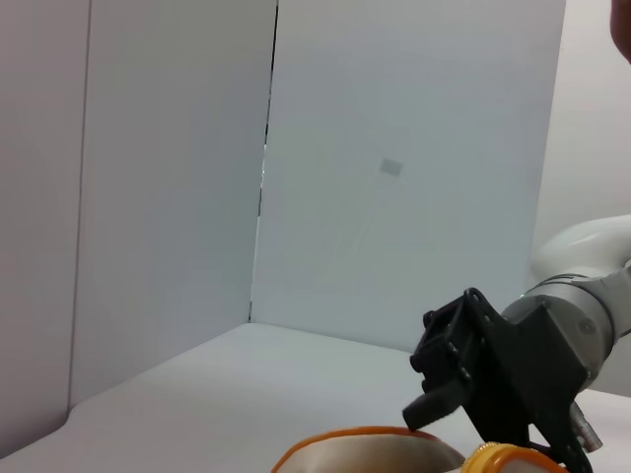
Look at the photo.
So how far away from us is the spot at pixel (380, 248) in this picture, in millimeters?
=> 903 millimeters
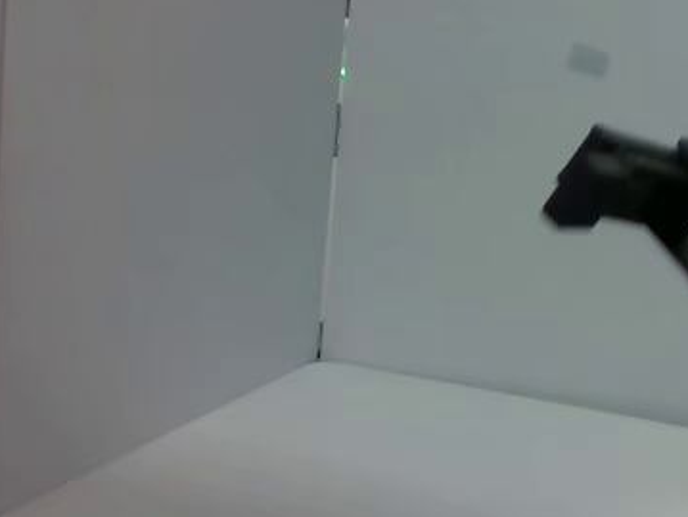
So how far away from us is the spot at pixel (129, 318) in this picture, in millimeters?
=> 713 millimeters
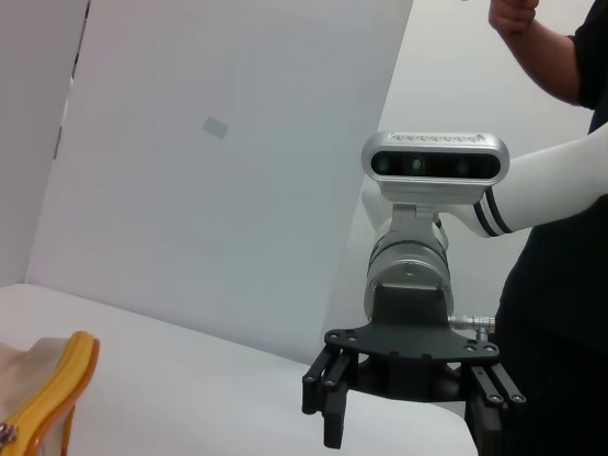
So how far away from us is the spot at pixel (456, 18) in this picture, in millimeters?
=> 1461 millimeters
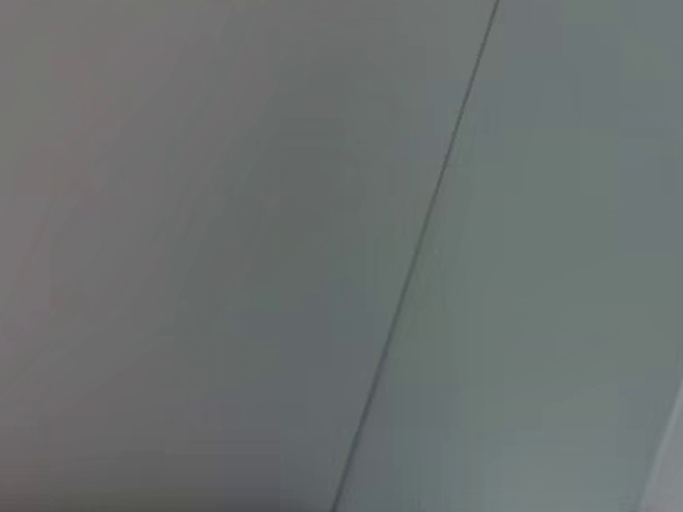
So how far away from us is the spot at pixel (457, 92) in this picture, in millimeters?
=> 633 millimeters
